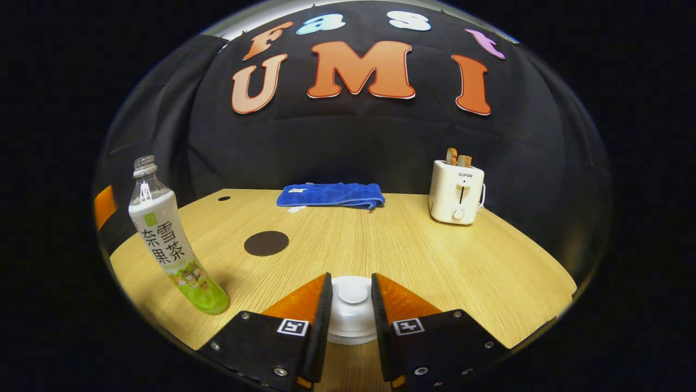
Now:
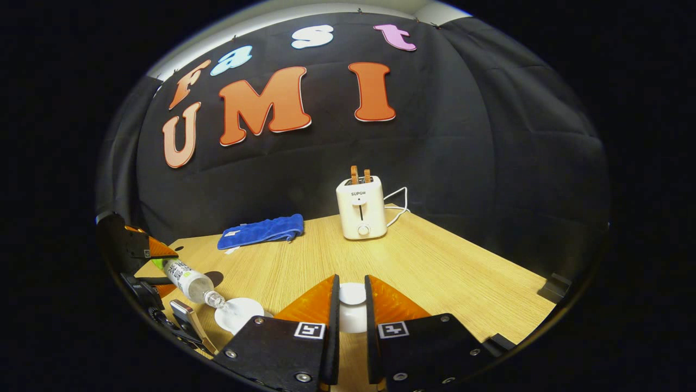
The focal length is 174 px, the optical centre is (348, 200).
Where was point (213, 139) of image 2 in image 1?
[298, 89]
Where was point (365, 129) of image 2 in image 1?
[462, 117]
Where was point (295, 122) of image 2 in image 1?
[398, 91]
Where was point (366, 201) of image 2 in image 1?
[470, 185]
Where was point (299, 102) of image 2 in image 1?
[404, 73]
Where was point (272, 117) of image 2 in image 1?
[374, 81]
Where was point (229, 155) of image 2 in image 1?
[315, 108]
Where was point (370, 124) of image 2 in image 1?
[467, 114]
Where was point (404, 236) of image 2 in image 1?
[488, 229]
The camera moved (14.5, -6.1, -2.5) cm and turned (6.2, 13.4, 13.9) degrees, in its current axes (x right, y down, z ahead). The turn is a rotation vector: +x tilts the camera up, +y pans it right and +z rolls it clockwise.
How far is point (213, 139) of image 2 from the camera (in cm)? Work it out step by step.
In image 1: (298, 89)
Lens distortion: too large to triangulate
Estimated depth ≈ 50.5 cm
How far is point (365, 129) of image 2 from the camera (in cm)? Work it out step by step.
In image 1: (462, 117)
Lens distortion: too large to triangulate
Estimated depth ≈ 62.8 cm
